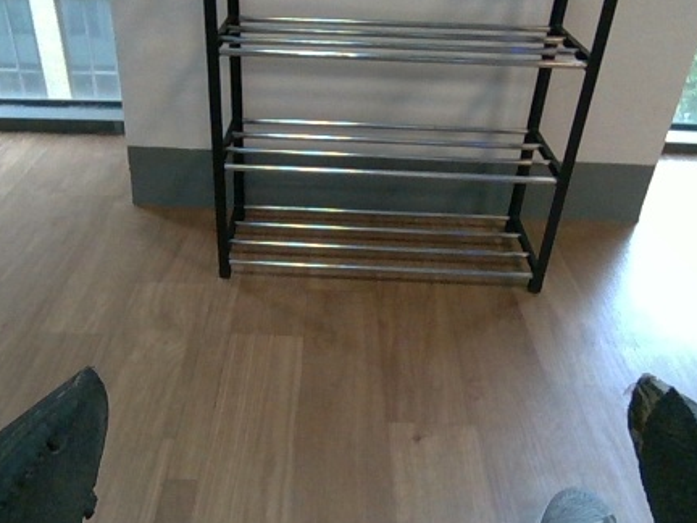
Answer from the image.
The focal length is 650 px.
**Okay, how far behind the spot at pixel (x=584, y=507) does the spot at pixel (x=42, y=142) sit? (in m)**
0.804 meters.

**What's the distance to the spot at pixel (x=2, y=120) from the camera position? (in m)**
1.467 meters.

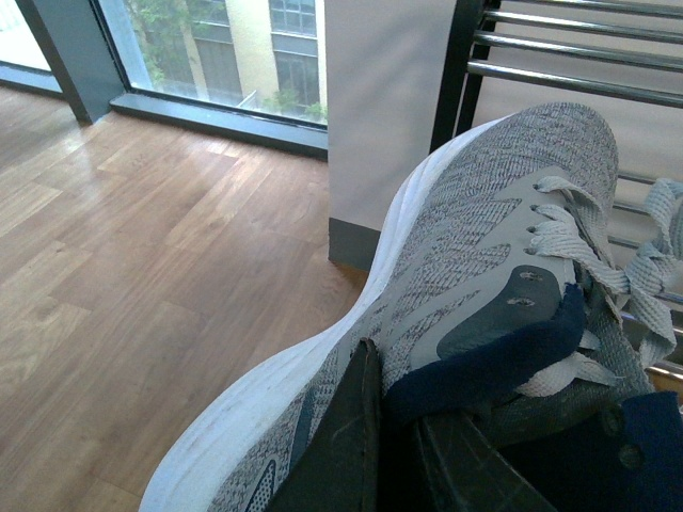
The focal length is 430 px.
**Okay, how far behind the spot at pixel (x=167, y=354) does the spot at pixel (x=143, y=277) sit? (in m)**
0.134 meters.

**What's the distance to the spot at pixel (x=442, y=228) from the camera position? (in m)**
0.127 meters.

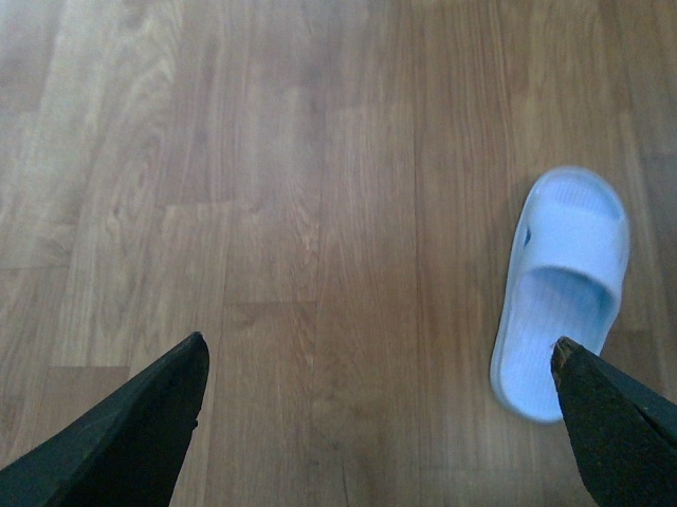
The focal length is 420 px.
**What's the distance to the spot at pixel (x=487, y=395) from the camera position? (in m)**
0.397 meters.

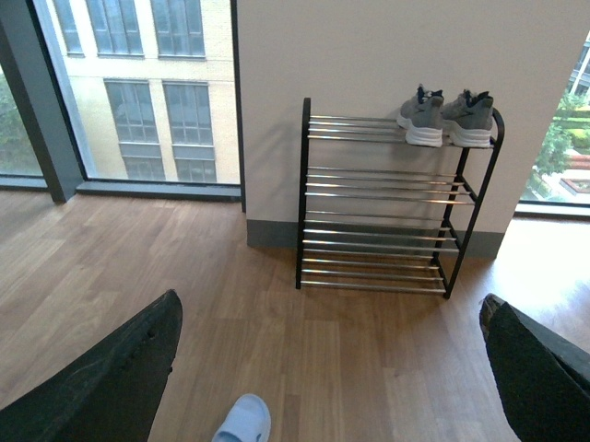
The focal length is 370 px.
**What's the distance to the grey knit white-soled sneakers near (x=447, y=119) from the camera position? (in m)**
0.849 meters.

